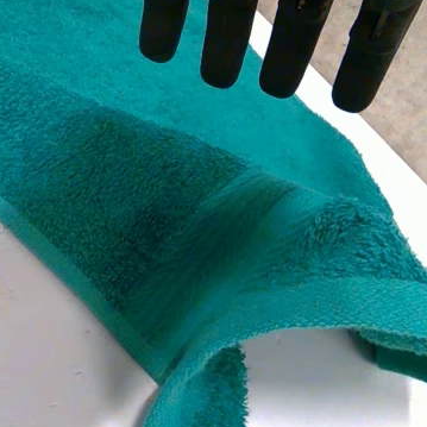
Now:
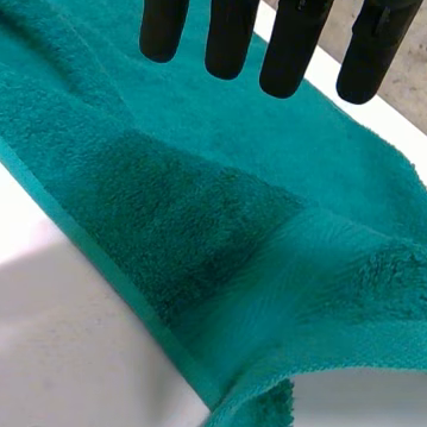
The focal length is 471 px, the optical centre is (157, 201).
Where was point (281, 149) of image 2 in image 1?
[228, 120]
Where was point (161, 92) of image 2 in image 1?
[106, 44]
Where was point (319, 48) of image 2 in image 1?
hidden
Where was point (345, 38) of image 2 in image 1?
hidden
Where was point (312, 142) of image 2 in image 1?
[262, 120]
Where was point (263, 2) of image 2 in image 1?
out of view
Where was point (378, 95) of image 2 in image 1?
hidden
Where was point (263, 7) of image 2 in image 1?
out of view
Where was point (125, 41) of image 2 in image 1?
out of view
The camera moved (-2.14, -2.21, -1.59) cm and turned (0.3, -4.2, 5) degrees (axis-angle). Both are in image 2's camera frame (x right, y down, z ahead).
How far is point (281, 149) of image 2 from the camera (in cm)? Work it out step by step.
In image 1: (228, 120)
Lens distortion: small
With the camera's turn undone = (228, 120) rotated by (-0.3, 4.2, -5) degrees = (256, 114)
Disparity in y = 114 - 149 = -35 px
Pixels from centre = 114 - 201 = -87 px
Depth = (focal length × move down - pixels from centre × move ahead) / disparity = (471 × (-2.21) - (-87) × (-1.59)) / (-35) = (-1040.91 - 138.33) / (-35) = -1179.24 / (-35) = 33.7 cm
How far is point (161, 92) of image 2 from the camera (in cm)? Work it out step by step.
In image 1: (106, 44)
Lens distortion: small
With the camera's turn undone = (106, 44) rotated by (-0.3, 4.2, -5) degrees = (127, 51)
Disparity in y = 51 - 92 = -41 px
Pixels from centre = 51 - 201 = -150 px
Depth = (focal length × move down - pixels from centre × move ahead) / disparity = (471 × (-2.21) - (-150) × (-1.59)) / (-41) = (-1040.91 - 238.5) / (-41) = -1279.41 / (-41) = 31.2 cm
